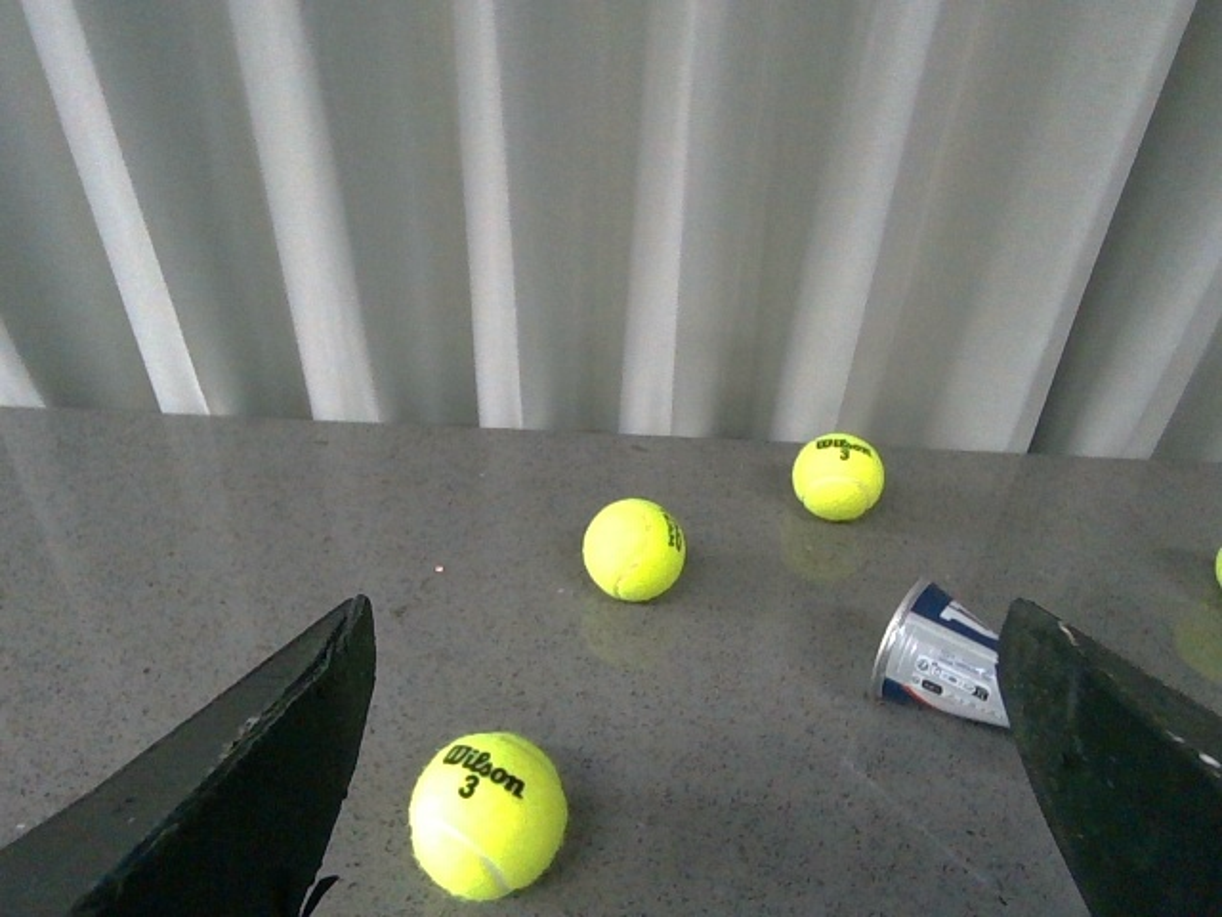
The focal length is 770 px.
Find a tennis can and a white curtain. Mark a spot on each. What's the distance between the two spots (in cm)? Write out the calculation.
Tennis can: at (940, 656), depth ≈ 38.9 cm
White curtain: at (573, 191), depth ≈ 60.5 cm
Difference in the image plane ≈ 37.3 cm
Depth difference = 60.5 - 38.9 = 21.6 cm
Distance = √(difference in the image plane² + depth difference²) = √(37.3² + 21.6²) = 43.1 cm
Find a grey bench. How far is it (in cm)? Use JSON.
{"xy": [230, 516], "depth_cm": 56.7}
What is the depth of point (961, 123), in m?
0.58
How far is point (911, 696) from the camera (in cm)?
40.0
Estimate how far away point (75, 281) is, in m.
0.66
